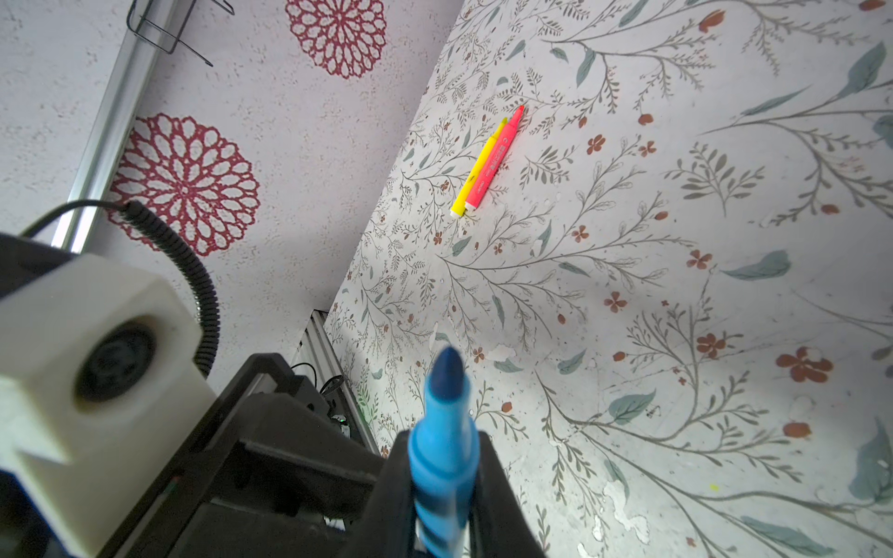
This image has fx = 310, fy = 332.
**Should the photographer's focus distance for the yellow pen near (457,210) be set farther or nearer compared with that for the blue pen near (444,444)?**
farther

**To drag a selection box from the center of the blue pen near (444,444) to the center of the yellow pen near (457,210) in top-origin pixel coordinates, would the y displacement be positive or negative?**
negative

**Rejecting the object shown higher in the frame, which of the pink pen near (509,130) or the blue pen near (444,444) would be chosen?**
the blue pen

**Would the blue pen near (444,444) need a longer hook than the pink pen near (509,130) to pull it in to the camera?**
no

